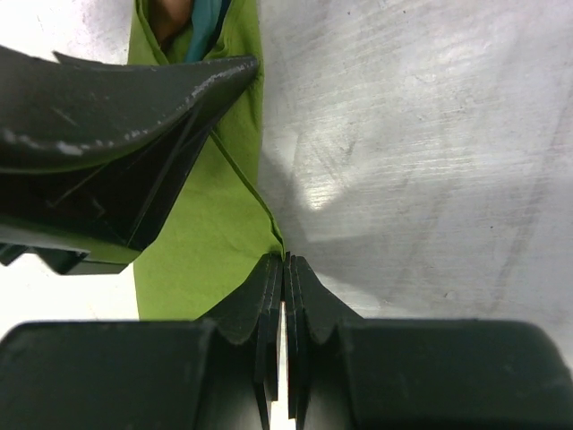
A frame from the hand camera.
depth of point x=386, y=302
About 14.3 cm.
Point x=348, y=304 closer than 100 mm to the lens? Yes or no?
no
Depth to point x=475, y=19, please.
Close to 9.8 cm.
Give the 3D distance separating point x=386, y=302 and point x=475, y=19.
About 10.2 cm apart.
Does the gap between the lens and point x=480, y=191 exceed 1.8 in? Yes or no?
yes
